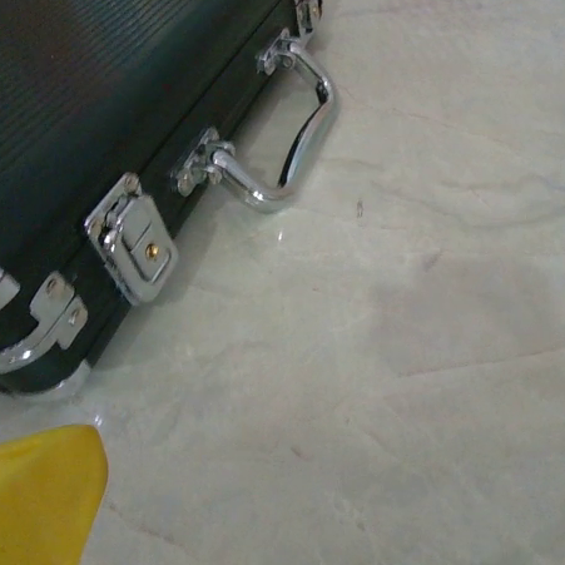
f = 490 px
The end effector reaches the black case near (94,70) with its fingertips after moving 0.089 m left, 0.059 m up and 0.117 m forward.
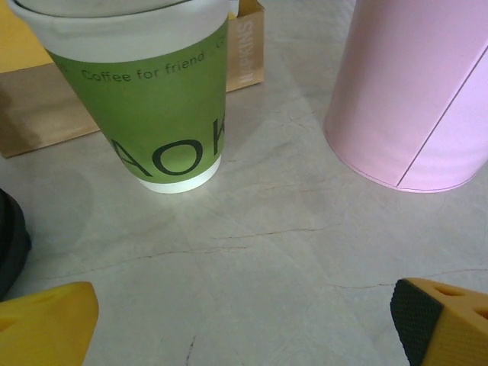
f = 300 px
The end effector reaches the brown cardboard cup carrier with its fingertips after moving 0.133 m left, 0.027 m up and 0.128 m forward.
